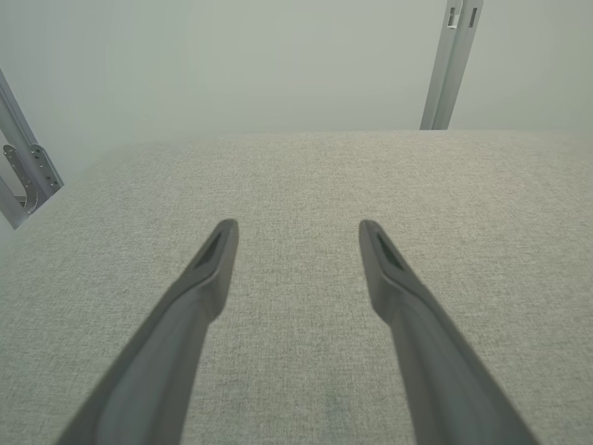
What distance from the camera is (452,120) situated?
0.732 m

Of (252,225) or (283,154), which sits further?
(283,154)

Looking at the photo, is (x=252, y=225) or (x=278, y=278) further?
(x=252, y=225)

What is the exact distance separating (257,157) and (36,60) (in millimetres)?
655

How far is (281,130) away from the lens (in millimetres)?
734

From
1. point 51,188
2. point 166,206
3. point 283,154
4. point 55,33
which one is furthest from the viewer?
point 51,188

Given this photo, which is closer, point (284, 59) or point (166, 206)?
point (166, 206)

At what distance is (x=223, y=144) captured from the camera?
0.411 metres

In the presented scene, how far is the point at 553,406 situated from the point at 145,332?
0.207 metres

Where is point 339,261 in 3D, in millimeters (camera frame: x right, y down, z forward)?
(33, 28, 230)

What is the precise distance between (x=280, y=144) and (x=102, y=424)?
379 mm

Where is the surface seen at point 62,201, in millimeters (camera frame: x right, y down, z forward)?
(-267, -25, 331)

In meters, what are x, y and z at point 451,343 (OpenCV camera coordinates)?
(0.033, 0.026, 0.065)

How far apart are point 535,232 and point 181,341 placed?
28.6 centimetres

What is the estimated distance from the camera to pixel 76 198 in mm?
328

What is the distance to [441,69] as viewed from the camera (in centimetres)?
65.4

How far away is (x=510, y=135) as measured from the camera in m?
0.416

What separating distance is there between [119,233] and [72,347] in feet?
0.351

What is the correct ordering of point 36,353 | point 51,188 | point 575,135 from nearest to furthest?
point 36,353 < point 575,135 < point 51,188

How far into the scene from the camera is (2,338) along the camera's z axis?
0.637 ft

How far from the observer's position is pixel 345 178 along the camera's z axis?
1.036 feet

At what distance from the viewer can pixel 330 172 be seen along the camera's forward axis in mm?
330

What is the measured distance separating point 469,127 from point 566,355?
703 millimetres
